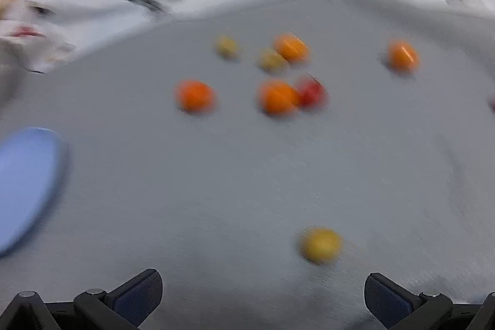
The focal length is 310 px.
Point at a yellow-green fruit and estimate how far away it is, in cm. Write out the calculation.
Position in the image: (321, 245)
Edge pixels: (321, 227), (321, 264)
Size in the image = 264 - 227 = 37 px
True size ≈ 2.8 cm
Depth = focal length × true size / size in the image = 310 × 2.8 / 37 = 23.5 cm
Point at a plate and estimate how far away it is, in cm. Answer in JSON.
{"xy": [10, 192], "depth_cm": 30.9}
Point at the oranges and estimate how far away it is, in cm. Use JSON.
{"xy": [195, 96], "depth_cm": 32.9}
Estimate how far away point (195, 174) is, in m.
0.30
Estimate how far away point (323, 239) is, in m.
0.23
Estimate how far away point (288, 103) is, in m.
0.31
